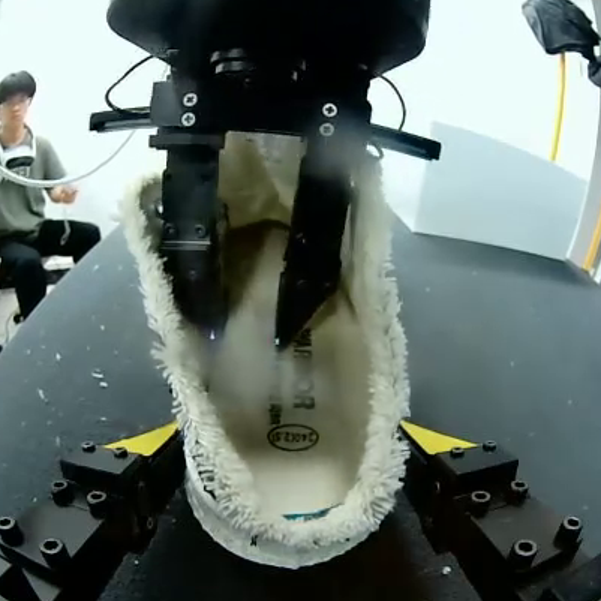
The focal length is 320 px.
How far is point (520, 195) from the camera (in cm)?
31.3
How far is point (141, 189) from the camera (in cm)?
11.3
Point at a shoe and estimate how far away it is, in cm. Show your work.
Position in the image: (296, 453)
Opposite edges: (163, 374), (397, 320)
Size in the image = √((397 - 163)² + (374 - 320)²) = 240 px
Physical size ≈ 7.8 cm
Distance from the camera = focal length × physical size / size in the image = 320 × 7.8 / 240 = 10.4 cm
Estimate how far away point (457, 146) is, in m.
0.29
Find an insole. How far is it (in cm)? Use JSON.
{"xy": [293, 405], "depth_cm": 11.8}
